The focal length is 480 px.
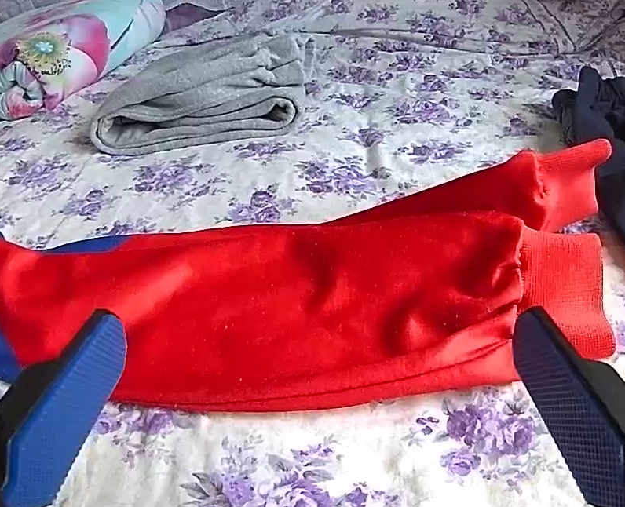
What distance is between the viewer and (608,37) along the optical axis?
634mm

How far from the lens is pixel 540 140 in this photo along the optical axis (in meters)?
0.423

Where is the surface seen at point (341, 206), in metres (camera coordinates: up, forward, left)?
(0.035, 0.359, -0.022)

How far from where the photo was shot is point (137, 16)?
0.776 m

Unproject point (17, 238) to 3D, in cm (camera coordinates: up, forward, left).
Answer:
(0.3, 35.2, 24.7)

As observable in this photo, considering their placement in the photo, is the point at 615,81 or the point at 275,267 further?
the point at 615,81

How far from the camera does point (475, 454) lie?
18.8 cm

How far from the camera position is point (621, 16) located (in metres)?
0.629

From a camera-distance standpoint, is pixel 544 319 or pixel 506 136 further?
pixel 506 136

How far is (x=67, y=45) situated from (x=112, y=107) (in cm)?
26.6

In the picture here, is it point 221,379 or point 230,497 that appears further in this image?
point 221,379

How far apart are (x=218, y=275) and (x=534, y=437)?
18.7cm

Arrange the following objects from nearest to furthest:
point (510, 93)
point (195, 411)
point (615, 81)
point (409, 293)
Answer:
point (195, 411)
point (409, 293)
point (615, 81)
point (510, 93)

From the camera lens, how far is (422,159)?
0.413 metres

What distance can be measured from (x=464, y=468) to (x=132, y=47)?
0.837m

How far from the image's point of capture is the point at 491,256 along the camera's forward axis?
238 millimetres

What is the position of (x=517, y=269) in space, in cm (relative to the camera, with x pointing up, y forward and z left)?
(-1.1, 23.0, -10.3)

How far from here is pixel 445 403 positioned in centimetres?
21.1

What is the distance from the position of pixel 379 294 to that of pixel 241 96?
302 mm

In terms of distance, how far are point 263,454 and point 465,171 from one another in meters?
0.287

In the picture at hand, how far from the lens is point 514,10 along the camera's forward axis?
0.698 metres

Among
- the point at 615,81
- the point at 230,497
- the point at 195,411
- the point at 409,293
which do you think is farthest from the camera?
the point at 615,81

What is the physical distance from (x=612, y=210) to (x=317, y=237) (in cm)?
20.5
